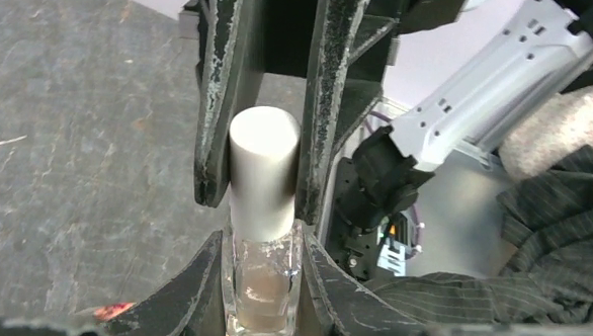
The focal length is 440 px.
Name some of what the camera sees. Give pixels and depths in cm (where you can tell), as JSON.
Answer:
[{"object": "white cap", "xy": [263, 170], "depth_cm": 9.2}, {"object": "small clear bottle", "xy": [263, 292]}]

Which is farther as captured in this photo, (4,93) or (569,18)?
(4,93)

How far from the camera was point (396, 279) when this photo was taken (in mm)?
541

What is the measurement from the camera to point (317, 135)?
0.089 meters

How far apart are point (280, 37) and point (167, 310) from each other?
10.3 cm

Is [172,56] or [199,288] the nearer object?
[199,288]

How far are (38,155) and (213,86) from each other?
0.478 meters

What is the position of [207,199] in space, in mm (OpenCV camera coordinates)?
(-19, 7, 91)

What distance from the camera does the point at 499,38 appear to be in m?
0.440

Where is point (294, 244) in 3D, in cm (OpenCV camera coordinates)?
(-0.1, 2.0, 11.6)

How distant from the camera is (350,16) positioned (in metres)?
0.096

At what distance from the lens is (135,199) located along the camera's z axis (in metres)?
0.496

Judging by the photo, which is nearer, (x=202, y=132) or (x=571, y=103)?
(x=202, y=132)

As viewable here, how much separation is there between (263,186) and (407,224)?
0.576 metres

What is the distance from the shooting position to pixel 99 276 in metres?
0.425

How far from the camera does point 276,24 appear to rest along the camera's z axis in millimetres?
149

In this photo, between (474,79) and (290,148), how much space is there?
16.13 inches

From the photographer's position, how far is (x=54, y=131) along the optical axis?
509 millimetres
